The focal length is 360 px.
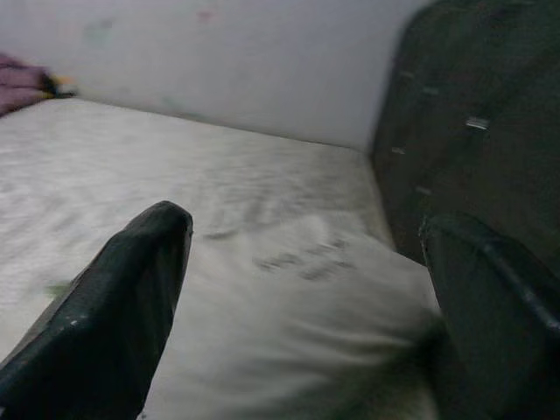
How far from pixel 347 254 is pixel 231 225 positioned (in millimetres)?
391

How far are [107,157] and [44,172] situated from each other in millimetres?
173

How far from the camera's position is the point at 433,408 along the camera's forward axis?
50.2cm

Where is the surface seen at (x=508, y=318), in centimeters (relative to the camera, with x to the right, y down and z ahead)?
(4.3, 2.1, 6.6)

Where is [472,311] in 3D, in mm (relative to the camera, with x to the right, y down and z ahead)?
(42, 23, 78)

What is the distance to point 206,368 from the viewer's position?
34.8 centimetres

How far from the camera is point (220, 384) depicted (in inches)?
13.50

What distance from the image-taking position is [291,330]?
1.319 feet

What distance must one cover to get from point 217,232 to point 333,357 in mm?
468

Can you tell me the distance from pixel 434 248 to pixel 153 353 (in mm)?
76

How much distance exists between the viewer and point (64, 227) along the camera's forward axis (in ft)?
2.447

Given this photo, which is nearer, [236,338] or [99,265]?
[99,265]

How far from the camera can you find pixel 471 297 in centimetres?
7.8

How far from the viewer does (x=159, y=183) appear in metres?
0.968

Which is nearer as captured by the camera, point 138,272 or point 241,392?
point 138,272

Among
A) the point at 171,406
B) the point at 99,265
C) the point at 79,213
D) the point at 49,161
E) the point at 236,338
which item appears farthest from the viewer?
the point at 49,161

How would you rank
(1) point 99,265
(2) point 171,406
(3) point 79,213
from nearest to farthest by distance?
(1) point 99,265 → (2) point 171,406 → (3) point 79,213

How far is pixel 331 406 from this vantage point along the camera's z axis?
1.343ft

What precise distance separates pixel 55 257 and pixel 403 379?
2.119 ft

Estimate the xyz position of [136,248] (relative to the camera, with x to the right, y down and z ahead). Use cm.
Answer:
(-2.9, 0.8, 7.2)

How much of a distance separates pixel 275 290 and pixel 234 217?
458 mm

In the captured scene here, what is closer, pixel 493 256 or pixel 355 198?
pixel 493 256

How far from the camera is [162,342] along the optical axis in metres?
0.083
